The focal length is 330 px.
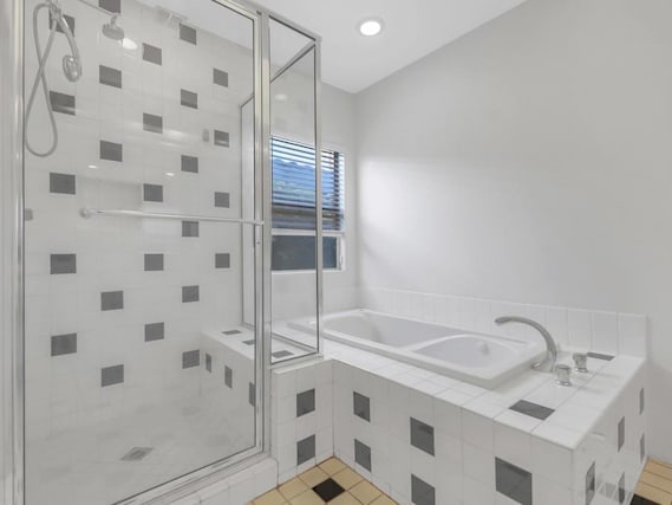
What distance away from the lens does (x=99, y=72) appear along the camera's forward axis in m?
1.63

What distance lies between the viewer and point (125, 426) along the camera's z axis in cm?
159

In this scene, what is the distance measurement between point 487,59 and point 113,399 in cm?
287

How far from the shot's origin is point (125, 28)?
1666 millimetres

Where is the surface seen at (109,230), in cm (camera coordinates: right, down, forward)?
(-111, -11, 162)

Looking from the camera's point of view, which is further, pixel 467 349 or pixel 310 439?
pixel 467 349

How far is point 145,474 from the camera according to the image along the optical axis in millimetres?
1353

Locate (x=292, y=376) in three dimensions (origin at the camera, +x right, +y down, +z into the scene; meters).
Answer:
(-0.20, 0.57, 1.53)

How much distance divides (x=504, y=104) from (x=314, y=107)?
1173 millimetres

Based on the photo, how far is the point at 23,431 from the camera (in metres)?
1.06

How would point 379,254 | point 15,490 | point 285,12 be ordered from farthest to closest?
point 379,254 → point 285,12 → point 15,490

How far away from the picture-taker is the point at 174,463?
1.42 meters

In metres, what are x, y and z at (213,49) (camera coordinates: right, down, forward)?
(-0.68, -1.12, 1.83)

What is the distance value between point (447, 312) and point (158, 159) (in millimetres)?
2037

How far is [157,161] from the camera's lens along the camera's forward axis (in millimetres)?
1772

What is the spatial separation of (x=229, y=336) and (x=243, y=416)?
0.42 meters

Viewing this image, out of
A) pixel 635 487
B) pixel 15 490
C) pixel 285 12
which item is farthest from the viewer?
pixel 285 12

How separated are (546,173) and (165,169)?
210cm

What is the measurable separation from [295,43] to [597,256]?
1.92 metres

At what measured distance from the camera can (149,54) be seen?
176 centimetres

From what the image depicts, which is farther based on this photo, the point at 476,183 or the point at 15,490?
the point at 476,183

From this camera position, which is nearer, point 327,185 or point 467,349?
point 467,349

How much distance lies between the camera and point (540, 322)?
192cm
